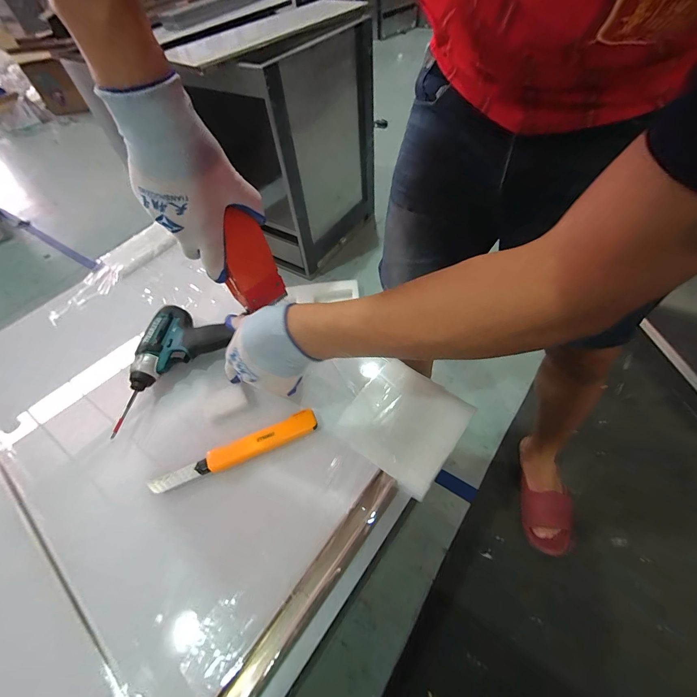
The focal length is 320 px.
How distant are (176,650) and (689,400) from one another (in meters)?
1.426

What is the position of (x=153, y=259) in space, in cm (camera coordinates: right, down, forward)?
(-40.0, -18.3, 66.5)

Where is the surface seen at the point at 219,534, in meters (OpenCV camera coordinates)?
(-0.151, 0.217, 0.378)

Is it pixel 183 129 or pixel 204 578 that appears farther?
pixel 204 578

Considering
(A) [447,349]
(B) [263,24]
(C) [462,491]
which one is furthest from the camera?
(B) [263,24]

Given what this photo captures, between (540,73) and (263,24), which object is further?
(263,24)

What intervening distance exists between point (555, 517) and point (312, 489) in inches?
27.94

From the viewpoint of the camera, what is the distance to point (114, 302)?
615 mm

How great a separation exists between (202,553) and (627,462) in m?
1.255

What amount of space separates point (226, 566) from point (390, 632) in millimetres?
572

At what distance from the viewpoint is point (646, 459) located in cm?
100.0

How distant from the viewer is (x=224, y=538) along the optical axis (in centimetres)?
37.5

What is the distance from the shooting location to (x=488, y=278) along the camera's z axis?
10.60 inches

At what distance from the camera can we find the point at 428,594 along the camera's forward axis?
0.751m

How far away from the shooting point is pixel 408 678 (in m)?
0.653

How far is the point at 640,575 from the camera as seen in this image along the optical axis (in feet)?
2.691

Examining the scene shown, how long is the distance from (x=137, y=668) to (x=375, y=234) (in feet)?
5.283

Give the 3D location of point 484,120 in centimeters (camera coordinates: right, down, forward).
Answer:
(17.5, -29.4, 41.8)

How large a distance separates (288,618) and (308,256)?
124.1 centimetres

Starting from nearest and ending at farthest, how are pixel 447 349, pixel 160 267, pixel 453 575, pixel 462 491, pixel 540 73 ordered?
pixel 447 349, pixel 540 73, pixel 160 267, pixel 453 575, pixel 462 491

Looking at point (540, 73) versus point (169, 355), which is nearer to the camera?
point (540, 73)

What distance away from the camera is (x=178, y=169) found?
0.978 feet

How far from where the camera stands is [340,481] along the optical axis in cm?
38.8
